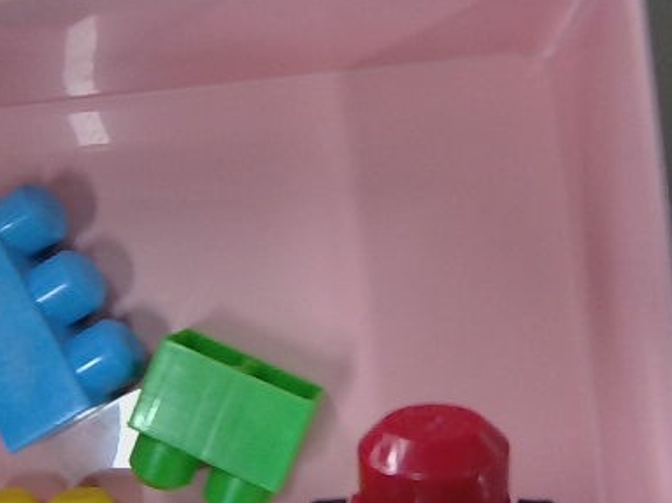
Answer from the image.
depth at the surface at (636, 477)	28.3cm
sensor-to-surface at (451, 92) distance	33.7cm
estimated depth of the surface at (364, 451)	13.9cm
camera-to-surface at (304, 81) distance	34.4cm
